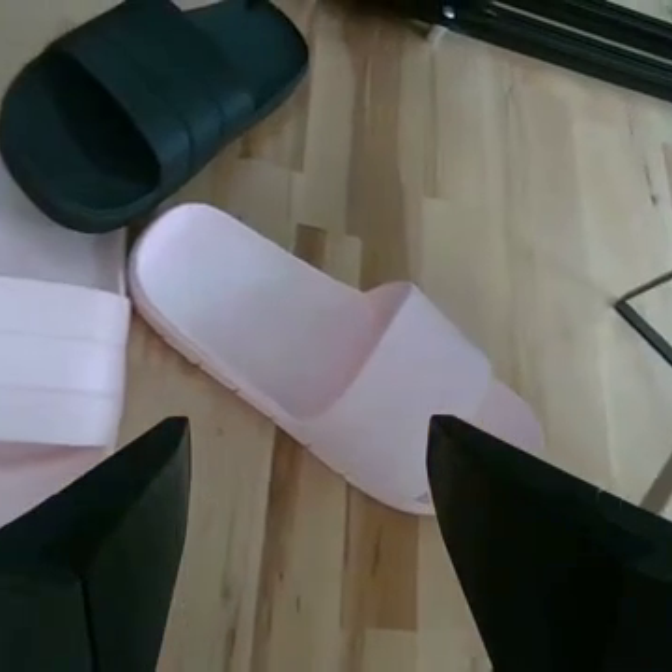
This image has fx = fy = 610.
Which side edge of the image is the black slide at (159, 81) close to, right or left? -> left
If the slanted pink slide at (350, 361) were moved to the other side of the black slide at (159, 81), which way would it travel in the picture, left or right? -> left
